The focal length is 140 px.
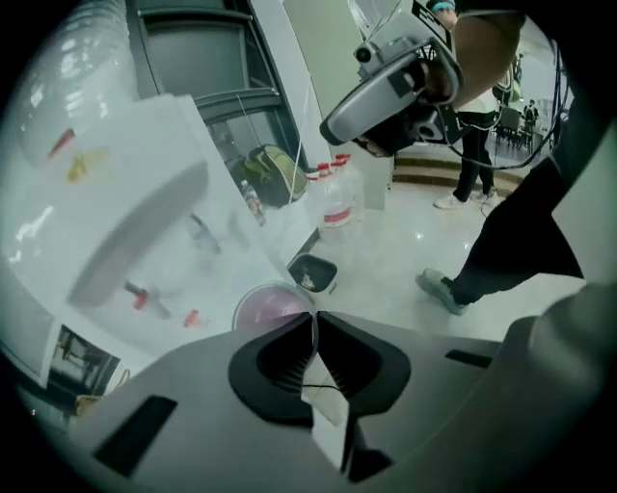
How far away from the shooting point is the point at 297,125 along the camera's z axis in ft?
3.270

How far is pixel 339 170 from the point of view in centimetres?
84.6

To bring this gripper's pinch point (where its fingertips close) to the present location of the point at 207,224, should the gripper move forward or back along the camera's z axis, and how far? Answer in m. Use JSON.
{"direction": "forward", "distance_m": 0.085}

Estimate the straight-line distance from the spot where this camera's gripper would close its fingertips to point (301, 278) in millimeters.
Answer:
630

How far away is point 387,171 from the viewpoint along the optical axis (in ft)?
3.098

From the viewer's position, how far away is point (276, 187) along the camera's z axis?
774 millimetres

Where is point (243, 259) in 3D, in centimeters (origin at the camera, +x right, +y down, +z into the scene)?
(-12.9, 3.3, 26.9)

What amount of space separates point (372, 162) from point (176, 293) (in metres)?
1.209

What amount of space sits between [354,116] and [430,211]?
4.223 ft

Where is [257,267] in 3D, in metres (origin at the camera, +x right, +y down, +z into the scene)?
(-0.110, 0.053, 0.300)

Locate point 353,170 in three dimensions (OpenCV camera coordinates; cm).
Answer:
(30.0, -49.1, 91.0)

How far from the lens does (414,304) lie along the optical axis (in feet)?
1.899

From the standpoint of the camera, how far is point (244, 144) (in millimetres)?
903

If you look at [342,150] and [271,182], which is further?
[342,150]

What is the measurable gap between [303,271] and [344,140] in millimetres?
707

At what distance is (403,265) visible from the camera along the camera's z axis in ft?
2.449

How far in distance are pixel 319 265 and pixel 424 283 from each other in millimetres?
565

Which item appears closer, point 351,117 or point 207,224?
point 351,117

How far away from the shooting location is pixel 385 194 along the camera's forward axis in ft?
3.463

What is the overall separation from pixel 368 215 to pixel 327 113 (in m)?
0.850

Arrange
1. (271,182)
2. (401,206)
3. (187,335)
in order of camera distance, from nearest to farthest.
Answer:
(187,335), (271,182), (401,206)

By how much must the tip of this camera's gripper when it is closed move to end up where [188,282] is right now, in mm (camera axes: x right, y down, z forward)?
(-195, 9, 73)

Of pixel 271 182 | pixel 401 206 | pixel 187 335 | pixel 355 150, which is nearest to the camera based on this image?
pixel 187 335

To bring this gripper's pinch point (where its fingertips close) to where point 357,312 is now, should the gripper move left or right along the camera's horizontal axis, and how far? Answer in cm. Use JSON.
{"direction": "right", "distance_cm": 23.2}

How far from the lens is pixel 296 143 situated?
1096 millimetres

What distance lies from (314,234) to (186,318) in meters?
0.936

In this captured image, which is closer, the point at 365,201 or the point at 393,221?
the point at 393,221
